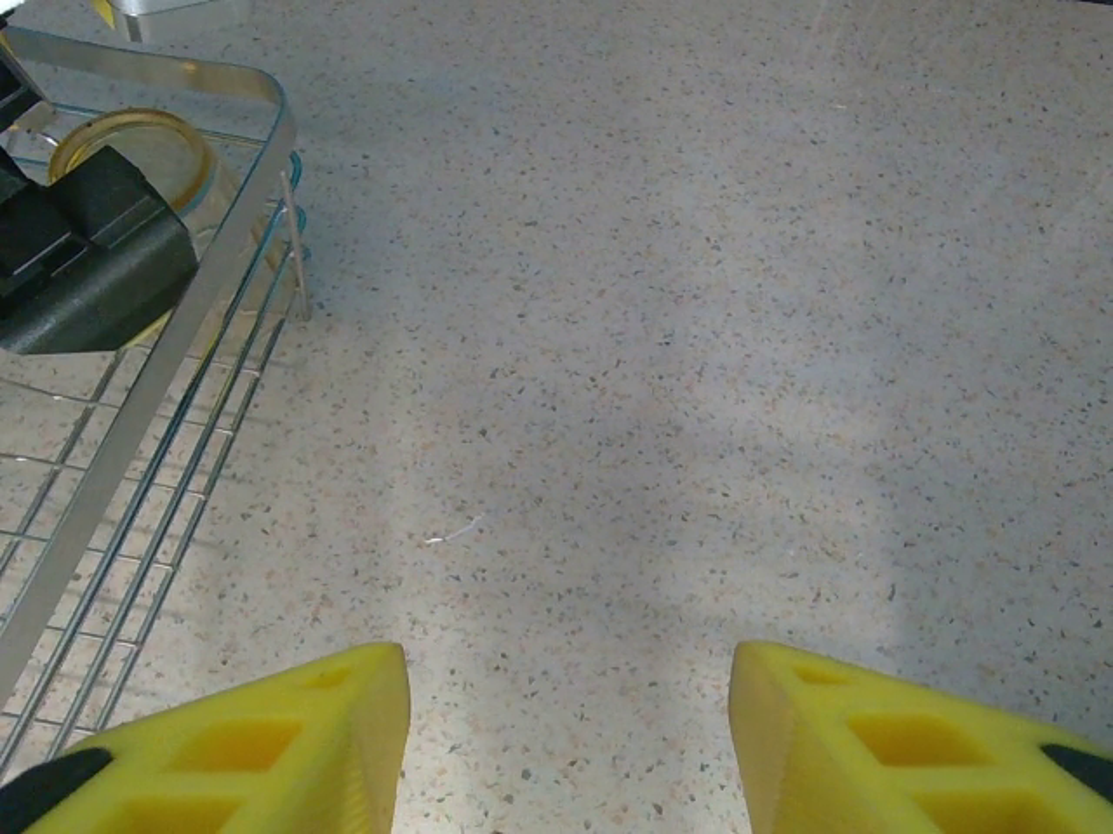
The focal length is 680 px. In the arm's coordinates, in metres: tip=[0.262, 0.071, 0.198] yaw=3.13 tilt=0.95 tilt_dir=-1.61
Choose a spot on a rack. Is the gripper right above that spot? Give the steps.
Rack: at (117, 442)
Going straight down, the gripper lands at: (551, 745)
Gap right in the picture ~ -0.125 m
Gap up in the picture ~ 0.074 m
Picture right, in the arm's axes = (cos(yaw), sin(yaw)) = (cos(3.13), sin(3.13)) = (-1.000, 0.012)
Picture up, in the arm's axes = (-sin(yaw), cos(yaw)) = (-0.012, -1.000)
Move = gap right * picture right + gap up * picture up = -0.125 * (-1.000, 0.012) + 0.074 * (-0.012, -1.000) = (0.124, -0.075) m
Target = tip + move = (0.262, 0.071) + (0.124, -0.075) = (0.386, -0.004) m
Distance to move = sqrt(0.124**2 + (-0.075)**2) = 0.145 m
Lined up (within 0.02 m)? 0.145 >= 0.02, so no
